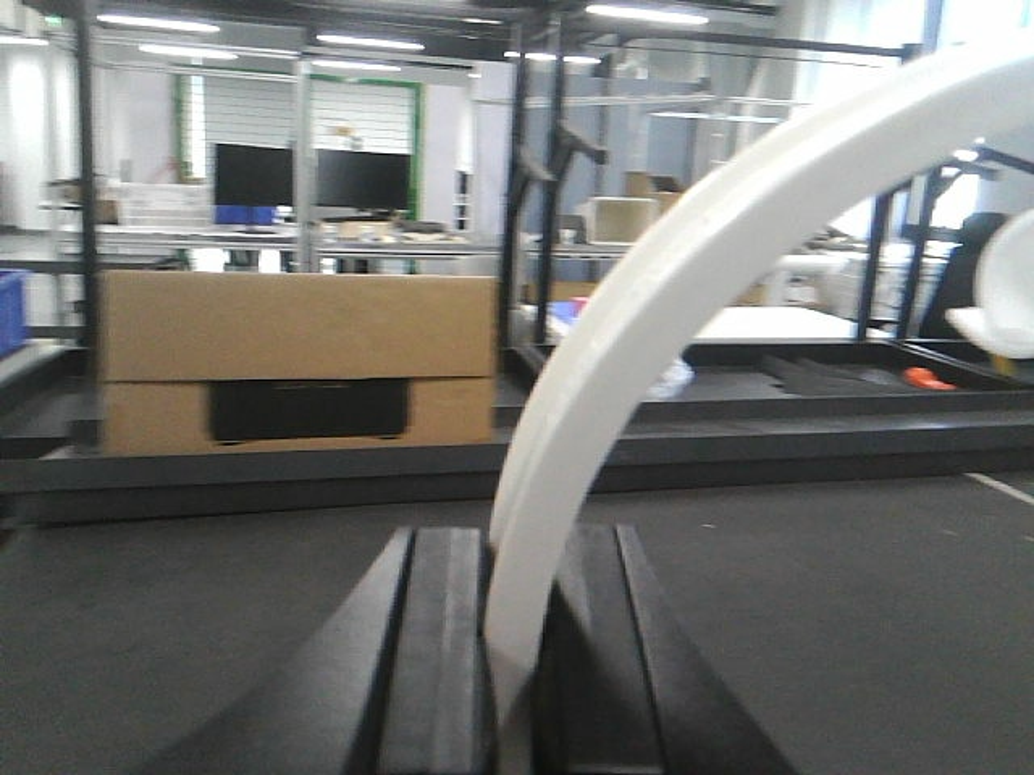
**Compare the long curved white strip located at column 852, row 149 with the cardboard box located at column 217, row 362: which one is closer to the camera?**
The long curved white strip

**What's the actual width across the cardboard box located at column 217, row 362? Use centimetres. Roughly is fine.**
21cm

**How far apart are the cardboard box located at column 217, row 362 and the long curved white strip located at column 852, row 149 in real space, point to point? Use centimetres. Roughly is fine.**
92cm

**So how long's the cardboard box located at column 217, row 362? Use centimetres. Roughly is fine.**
45cm

